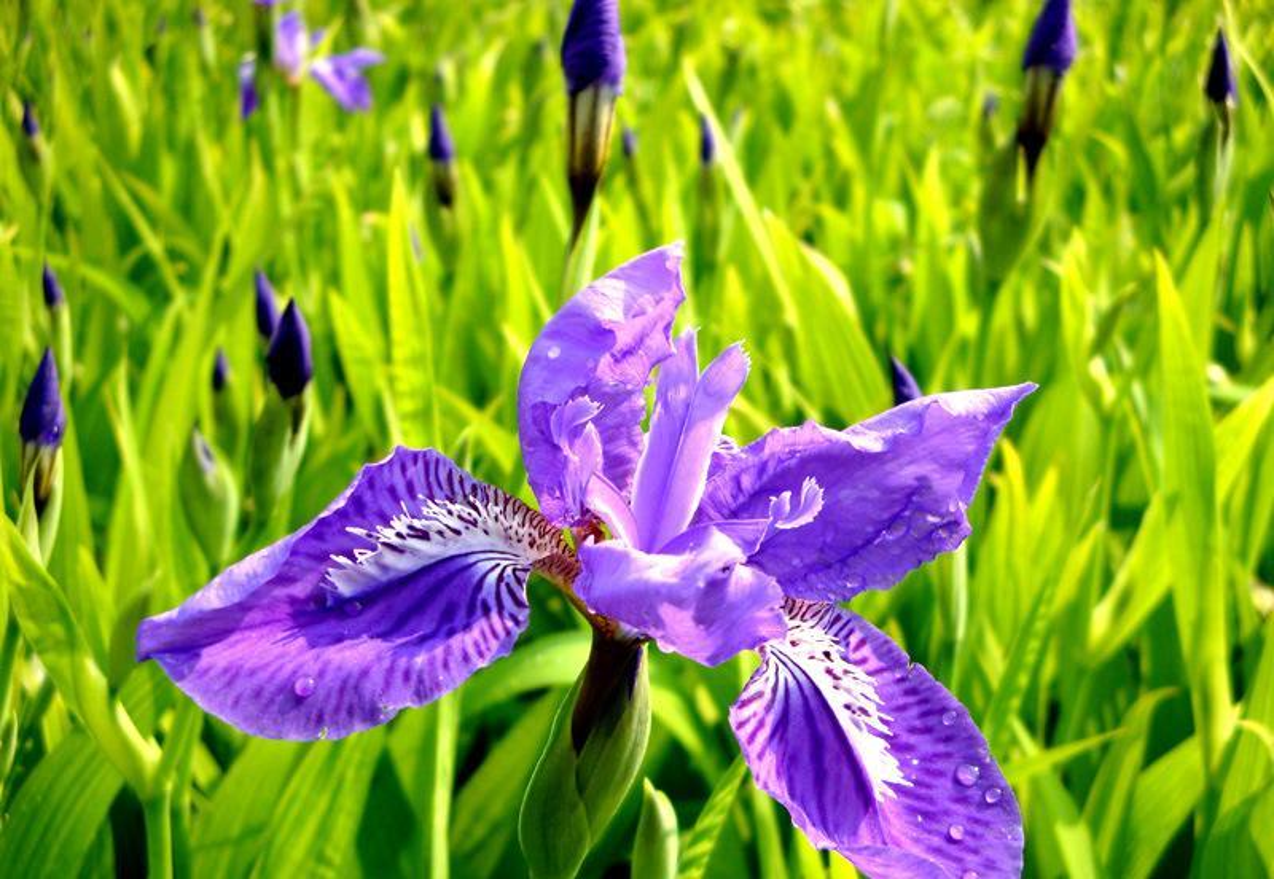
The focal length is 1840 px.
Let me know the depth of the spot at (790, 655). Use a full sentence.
The z-distance from the camera to the spot at (790, 655) is 41.8 centimetres.
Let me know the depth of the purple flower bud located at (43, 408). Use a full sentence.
The z-distance from the camera to the purple flower bud located at (43, 408) is 49.3 centimetres.
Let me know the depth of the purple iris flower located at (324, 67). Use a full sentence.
The z-distance from the camera to the purple iris flower located at (324, 67) is 112.5 centimetres.
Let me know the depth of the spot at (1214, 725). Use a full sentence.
The z-distance from the camera to the spot at (1214, 725) is 53.8 centimetres.
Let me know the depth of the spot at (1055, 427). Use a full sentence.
The z-distance from the camera to the spot at (1055, 427) is 72.2 centimetres.
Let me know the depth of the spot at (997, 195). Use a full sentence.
The z-distance from the camera to the spot at (997, 195) is 67.0 centimetres.
